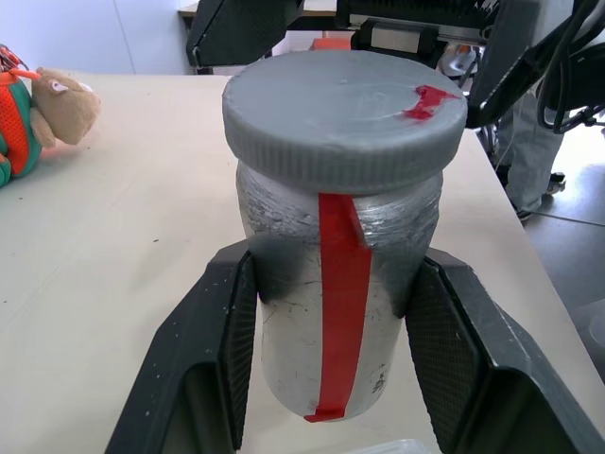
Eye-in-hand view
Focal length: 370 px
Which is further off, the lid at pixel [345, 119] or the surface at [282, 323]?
surface at [282, 323]
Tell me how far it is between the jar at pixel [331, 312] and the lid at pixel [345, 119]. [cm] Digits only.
3.9
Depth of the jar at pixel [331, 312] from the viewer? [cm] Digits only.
7.8
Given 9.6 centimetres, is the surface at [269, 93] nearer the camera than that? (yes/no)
yes
